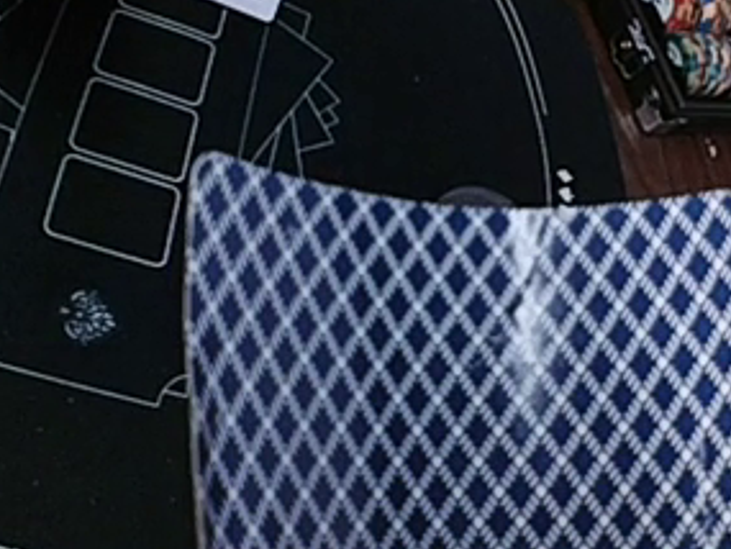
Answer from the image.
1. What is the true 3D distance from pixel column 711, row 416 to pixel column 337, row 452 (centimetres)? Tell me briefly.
The distance separating pixel column 711, row 416 and pixel column 337, row 452 is roughly 3.4 cm.
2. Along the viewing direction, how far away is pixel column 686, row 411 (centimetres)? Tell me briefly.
The range from the camera to pixel column 686, row 411 is 7.5 cm.
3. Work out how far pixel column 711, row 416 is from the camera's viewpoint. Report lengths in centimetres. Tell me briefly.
Pixel column 711, row 416 has a depth from the camera of 7.5 cm.
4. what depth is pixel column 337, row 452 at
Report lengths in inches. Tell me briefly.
Looking through the camera, pixel column 337, row 452 is about 2.8 in away.
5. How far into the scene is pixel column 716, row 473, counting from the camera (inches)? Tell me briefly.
Pixel column 716, row 473 is at a depth of 2.9 in.
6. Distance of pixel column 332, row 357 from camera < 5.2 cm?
No.
